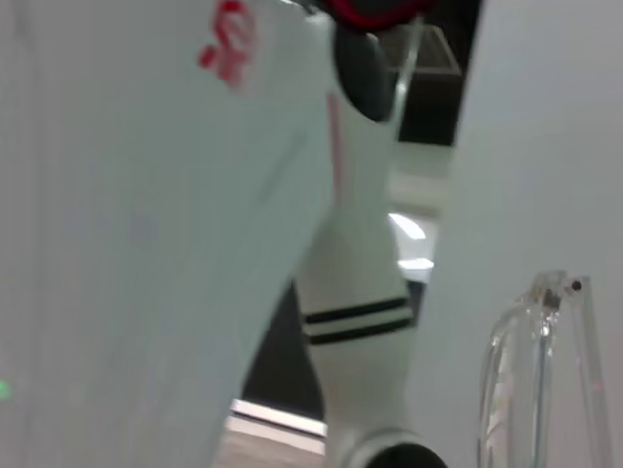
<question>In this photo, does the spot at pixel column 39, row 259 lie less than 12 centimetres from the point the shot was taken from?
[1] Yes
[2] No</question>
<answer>[2] No</answer>
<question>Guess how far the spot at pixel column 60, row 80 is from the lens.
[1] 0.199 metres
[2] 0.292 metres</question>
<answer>[1] 0.199 metres</answer>
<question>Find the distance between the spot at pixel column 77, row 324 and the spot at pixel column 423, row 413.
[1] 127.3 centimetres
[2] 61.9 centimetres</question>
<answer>[2] 61.9 centimetres</answer>
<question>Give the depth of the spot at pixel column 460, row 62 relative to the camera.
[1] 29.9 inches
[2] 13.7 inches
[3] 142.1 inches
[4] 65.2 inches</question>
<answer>[3] 142.1 inches</answer>
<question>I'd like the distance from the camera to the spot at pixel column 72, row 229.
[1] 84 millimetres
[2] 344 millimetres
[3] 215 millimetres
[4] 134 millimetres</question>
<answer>[3] 215 millimetres</answer>
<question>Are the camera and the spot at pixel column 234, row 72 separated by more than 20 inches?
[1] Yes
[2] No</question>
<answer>[2] No</answer>
